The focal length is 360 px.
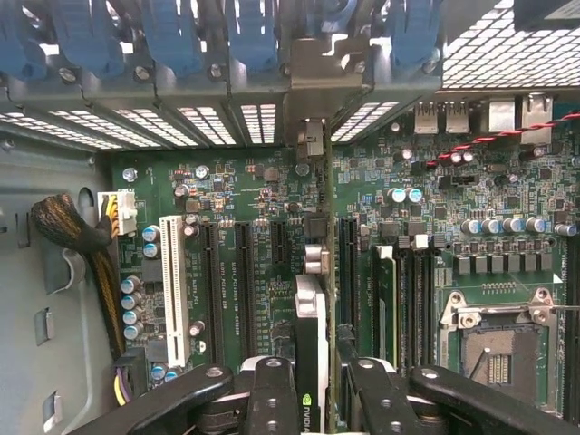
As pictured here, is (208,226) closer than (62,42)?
No

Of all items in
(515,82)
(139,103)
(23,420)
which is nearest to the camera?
(139,103)

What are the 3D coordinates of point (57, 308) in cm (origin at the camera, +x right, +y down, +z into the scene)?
(-10.7, 4.0, 16.3)

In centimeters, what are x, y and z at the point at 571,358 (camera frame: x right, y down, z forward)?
(18.1, 8.7, 22.6)

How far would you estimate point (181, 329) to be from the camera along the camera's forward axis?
20.3 cm

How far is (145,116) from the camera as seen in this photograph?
0.12m

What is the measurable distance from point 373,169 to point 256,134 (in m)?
0.08

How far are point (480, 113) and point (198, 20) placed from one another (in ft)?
0.54

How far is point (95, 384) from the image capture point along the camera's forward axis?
0.19m

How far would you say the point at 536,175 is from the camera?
8.58 inches

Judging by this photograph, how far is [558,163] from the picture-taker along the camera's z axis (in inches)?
8.60

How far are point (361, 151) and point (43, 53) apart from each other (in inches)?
6.32

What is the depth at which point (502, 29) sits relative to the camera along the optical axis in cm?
11.2

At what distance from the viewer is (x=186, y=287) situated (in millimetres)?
211

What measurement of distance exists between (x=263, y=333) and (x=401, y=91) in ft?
0.53

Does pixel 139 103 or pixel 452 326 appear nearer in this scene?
pixel 139 103

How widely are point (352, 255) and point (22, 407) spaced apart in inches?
6.67

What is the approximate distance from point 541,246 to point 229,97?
21.6cm

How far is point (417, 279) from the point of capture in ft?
0.71

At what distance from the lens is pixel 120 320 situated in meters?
0.20

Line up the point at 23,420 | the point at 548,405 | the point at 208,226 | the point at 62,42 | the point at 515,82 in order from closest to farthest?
the point at 62,42 < the point at 23,420 < the point at 515,82 < the point at 208,226 < the point at 548,405

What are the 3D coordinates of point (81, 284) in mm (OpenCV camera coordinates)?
(-108, 32, 183)
